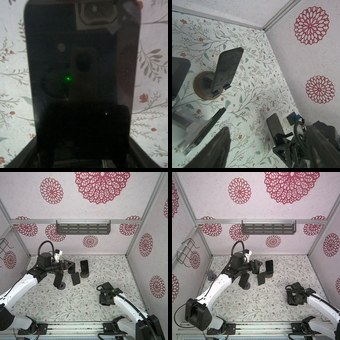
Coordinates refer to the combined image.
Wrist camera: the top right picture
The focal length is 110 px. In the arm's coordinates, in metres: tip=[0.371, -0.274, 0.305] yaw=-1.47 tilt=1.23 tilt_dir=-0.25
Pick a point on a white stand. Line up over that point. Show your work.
White stand: pixel (172, 129)
Going straight down, the gripper lands at: (182, 146)
Error right in the image ≈ -0.038 m
Error up in the image ≈ 0.029 m
Image right, in the arm's axes = (cos(yaw), sin(yaw)) = (cos(-1.47), sin(-1.47)) = (0.101, -0.995)
Image up, in the arm's axes = (-sin(yaw), cos(yaw)) = (0.995, 0.101)
Move = error right * image right + error up * image up = -0.038 * (0.101, -0.995) + 0.029 * (0.995, 0.101) = (0.025, 0.041) m
Goal = tip + move = (0.371, -0.274) + (0.025, 0.041) = (0.396, -0.233) m
Length of the move = sqrt(0.025^2 + 0.041^2) = 0.048 m
Lined up to begin with (within 0.02 m)? 0.048 >= 0.02, so no
